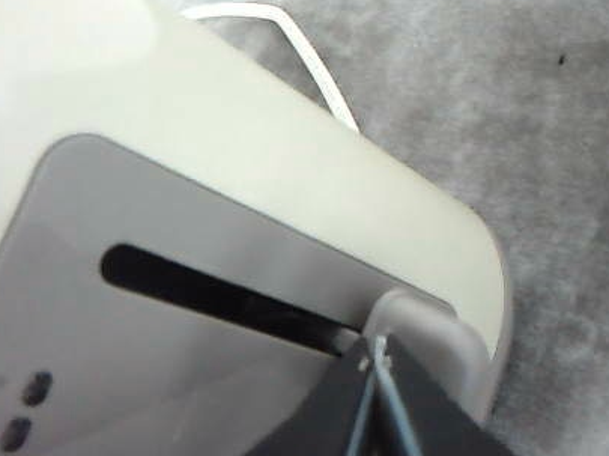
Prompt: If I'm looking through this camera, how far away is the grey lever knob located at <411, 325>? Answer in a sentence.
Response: From the look of it, the grey lever knob located at <411, 325> is 0.150 m from the camera.

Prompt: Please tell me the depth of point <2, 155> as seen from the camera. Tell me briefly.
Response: The depth of point <2, 155> is 0.099 m.

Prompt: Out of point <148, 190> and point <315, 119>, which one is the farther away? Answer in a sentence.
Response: As for point <148, 190> and point <315, 119>, the farther away is point <315, 119>.

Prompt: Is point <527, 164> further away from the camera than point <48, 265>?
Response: yes

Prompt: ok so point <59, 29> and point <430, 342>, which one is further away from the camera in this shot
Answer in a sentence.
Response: Of point <59, 29> and point <430, 342>, the more remote from the camera is point <430, 342>.

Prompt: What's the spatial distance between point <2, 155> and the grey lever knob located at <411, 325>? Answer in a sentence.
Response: The Euclidean distance from point <2, 155> to the grey lever knob located at <411, 325> measures 0.089 m.

